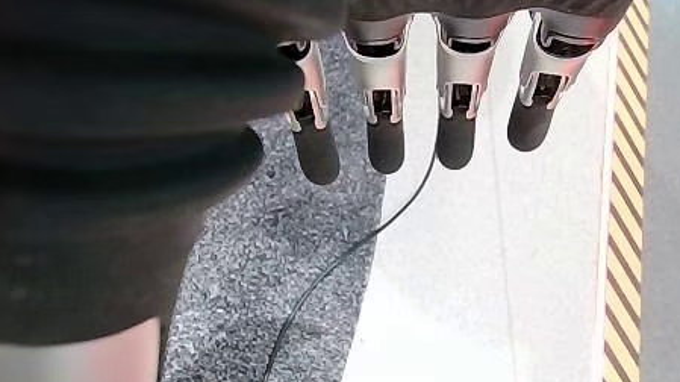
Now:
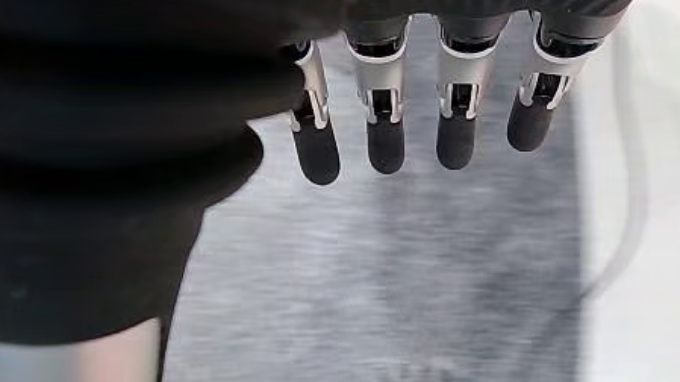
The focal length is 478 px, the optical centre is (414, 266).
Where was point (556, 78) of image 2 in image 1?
on the gripper
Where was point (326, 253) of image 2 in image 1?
hidden
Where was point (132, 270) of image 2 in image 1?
on the gripper
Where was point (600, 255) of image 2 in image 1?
[396, 194]
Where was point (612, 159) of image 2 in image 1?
[422, 103]
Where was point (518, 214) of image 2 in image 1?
hidden
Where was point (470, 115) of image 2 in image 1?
on the gripper
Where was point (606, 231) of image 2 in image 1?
[405, 171]
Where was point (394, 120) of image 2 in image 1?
on the gripper
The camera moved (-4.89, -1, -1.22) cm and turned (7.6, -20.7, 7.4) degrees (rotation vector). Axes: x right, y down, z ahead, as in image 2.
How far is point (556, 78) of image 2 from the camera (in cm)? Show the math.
In image 1: it moves with the camera, so can't triangulate
Depth by eye ≈ 14.8 cm
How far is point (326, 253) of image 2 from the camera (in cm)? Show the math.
In image 1: hidden, so can't triangulate
Depth by eye ≈ 64.4 cm
